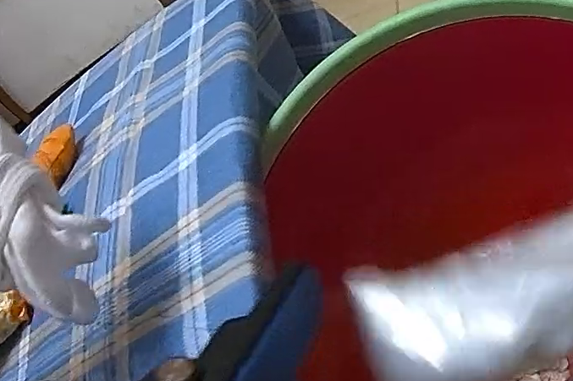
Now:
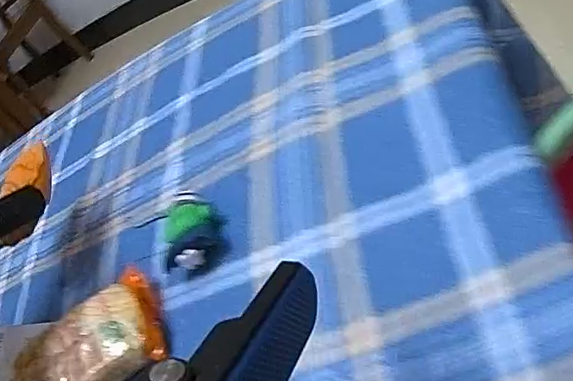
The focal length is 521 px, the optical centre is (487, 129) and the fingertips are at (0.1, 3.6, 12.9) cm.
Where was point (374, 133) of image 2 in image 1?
[160, 130]
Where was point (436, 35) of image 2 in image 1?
[214, 47]
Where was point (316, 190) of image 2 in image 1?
[120, 178]
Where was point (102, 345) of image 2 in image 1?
out of view
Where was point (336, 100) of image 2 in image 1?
[144, 112]
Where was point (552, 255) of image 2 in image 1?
[228, 192]
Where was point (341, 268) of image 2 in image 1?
[121, 228]
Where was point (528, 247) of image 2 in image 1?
[216, 190]
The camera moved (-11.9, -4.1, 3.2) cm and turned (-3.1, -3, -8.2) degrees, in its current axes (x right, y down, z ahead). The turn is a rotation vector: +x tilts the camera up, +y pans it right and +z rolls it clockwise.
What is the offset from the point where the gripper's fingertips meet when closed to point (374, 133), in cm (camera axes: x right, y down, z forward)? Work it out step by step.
Match in image 1: (160, 130)
Lens distortion: too large to triangulate
Depth ≈ 22.9 cm
Right of the camera = (x - centre x) · depth / focal length = (374 - 487) · 22.9 / 521 = -5.0 cm
Down from the camera = (y - centre y) · depth / focal length = (133 - 129) · 22.9 / 521 = 0.2 cm
From the fingertips = (right, down, depth) - fingertips = (-5.0, 0.2, 22.9) - (0.1, 3.6, 12.9) = (-5.1, -3.4, 10.0) cm
Between the fingers? no
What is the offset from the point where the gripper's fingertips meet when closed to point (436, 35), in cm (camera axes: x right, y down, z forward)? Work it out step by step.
Match in image 1: (214, 47)
Lens distortion: too large to triangulate
Depth ≈ 26.4 cm
Right of the camera = (x - centre x) · depth / focal length = (436 - 487) · 26.4 / 521 = -2.6 cm
Down from the camera = (y - centre y) · depth / focal length = (35 - 129) · 26.4 / 521 = -4.8 cm
From the fingertips = (right, down, depth) - fingertips = (-2.6, -4.8, 26.4) - (0.1, 3.6, 12.9) = (-2.7, -8.4, 13.5) cm
Between the fingers? no
